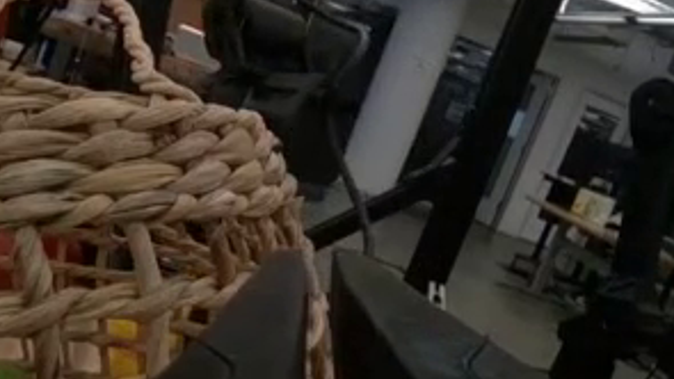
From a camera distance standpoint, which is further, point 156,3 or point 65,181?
point 156,3

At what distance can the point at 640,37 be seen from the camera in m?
5.163

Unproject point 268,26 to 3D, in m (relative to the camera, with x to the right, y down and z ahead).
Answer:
(-0.054, -0.126, 0.563)

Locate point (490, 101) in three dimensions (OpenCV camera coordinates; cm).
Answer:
(16.0, -9.4, 80.4)

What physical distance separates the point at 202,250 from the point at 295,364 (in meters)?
0.126

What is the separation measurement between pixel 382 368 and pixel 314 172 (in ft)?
1.456

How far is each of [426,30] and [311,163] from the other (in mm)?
4803

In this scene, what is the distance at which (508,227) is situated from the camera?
5.122 meters

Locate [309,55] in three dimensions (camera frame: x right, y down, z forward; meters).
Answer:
(-0.023, -0.106, 0.581)

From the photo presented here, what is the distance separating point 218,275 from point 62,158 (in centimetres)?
5.1

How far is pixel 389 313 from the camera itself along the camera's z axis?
8.5 cm

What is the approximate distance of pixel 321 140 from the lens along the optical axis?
20.45 inches

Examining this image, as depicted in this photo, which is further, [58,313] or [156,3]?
[156,3]

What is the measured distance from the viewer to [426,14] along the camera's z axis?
5152mm

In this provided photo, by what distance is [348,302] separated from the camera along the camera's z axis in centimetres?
9.4

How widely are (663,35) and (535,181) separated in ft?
4.281

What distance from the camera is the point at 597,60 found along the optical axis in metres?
5.153

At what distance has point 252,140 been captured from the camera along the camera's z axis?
221mm

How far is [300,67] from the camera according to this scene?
57.9 cm

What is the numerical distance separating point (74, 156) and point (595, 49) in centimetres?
537.1
